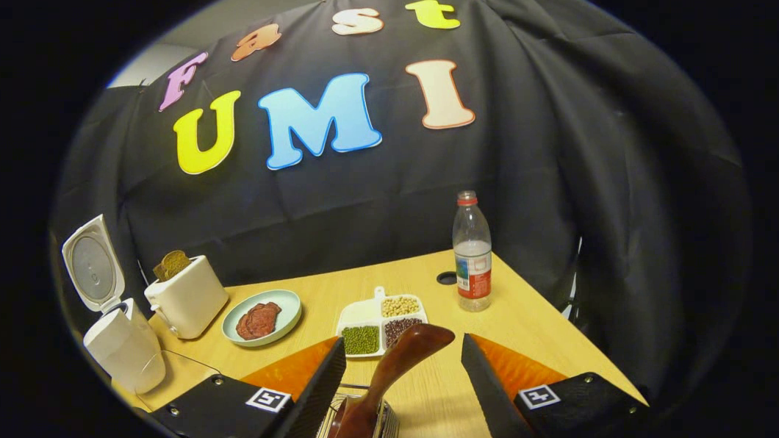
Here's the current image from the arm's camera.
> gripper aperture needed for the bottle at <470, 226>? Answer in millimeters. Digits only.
56
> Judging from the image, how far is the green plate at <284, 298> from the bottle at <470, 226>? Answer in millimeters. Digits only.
426
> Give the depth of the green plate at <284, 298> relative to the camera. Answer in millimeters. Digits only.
471
